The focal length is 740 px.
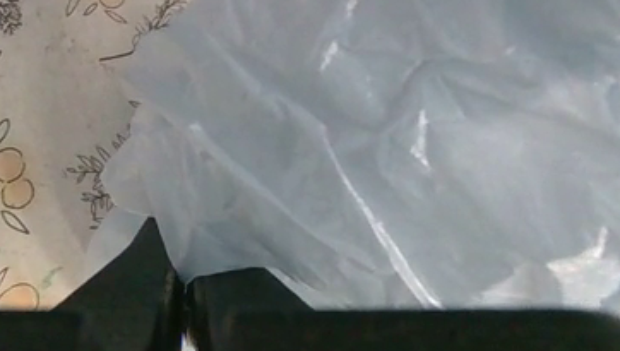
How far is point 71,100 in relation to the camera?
196 mm

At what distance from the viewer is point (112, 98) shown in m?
0.206

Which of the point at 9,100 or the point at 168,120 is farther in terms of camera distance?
the point at 9,100

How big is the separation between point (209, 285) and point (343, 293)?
0.100 feet

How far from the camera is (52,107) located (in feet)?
0.632

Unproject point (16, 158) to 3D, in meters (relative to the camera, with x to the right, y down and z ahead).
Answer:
(-0.077, -0.004, 0.185)

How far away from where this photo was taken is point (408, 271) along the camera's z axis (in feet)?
0.407

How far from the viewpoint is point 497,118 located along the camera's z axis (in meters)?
0.125

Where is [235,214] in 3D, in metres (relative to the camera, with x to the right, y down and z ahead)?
(-0.012, 0.006, 0.118)

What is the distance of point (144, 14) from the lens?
213 millimetres

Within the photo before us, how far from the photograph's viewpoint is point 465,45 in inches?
4.91

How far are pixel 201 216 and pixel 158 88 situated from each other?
0.079 feet

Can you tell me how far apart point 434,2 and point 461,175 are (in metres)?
0.029

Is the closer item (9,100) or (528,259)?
(528,259)

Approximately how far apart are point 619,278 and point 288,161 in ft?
0.195

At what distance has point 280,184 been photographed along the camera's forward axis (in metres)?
0.120

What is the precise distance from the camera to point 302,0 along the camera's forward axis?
0.125m

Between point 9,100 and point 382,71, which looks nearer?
point 382,71

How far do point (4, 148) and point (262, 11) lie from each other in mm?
95

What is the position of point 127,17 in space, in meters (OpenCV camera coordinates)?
(-0.054, -0.046, 0.209)

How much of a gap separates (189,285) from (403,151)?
0.139 ft
